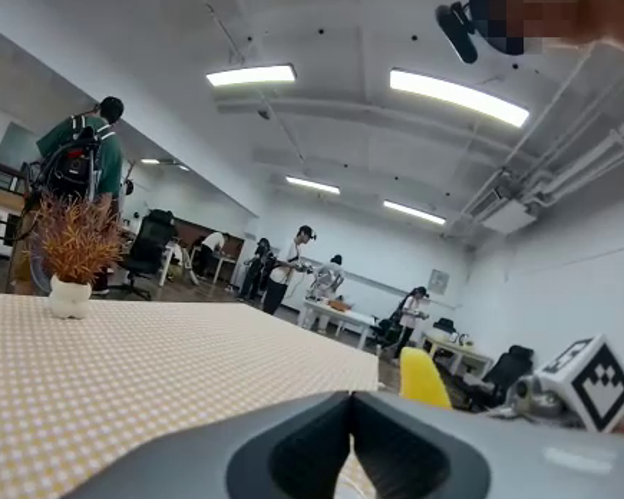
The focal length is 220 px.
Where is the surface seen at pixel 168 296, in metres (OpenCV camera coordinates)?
(-2.243, 0.653, 3.073)

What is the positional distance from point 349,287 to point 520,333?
3580 millimetres

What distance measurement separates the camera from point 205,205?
611.9 centimetres

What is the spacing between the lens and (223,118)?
393.9 centimetres

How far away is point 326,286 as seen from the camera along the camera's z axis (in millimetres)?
3823

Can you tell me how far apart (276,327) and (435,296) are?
4631 millimetres

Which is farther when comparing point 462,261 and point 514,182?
point 462,261

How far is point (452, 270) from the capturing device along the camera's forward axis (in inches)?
173.45

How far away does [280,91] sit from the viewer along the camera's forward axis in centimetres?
310.8

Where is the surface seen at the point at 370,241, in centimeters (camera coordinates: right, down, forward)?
(137.7, -20.6, 499.4)

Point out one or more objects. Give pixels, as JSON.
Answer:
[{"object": "corn cob", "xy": [423, 380]}, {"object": "potted dry plant", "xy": [72, 248]}]

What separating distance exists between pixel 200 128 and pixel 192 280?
2.96 metres

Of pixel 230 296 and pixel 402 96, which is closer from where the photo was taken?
pixel 402 96

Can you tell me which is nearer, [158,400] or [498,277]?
[158,400]

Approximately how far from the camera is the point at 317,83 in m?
2.78

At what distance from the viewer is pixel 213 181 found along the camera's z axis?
4.23 m

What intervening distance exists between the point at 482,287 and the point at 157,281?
6.14m

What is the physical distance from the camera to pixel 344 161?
4.17 metres
